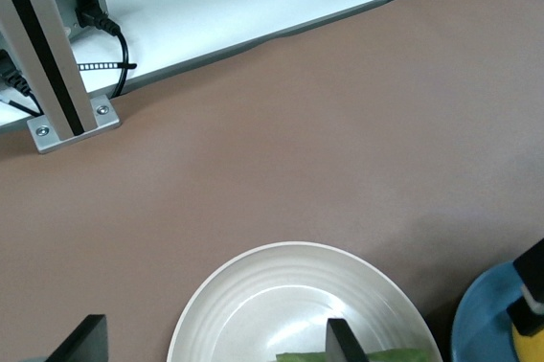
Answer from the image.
**Q: how far are the fingertips from the blue plate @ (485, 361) (centimeters)? Answer in JSON.**
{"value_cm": 24.9}

**how much to nudge the hand left or right for the lemon
Measure in centimeters. Answer in JSON. Positive means right.**
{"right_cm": 23.0}

**In the gripper frame, what's the up/down move from the current aim to the lemon (centimeters)? Answer in JSON. Use signs: + is up.**
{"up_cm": -6.3}

**From the fingertips, how far forward (along the gripper axis) is the lemon (centimeters)? Answer in JSON.**
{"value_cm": 11.0}

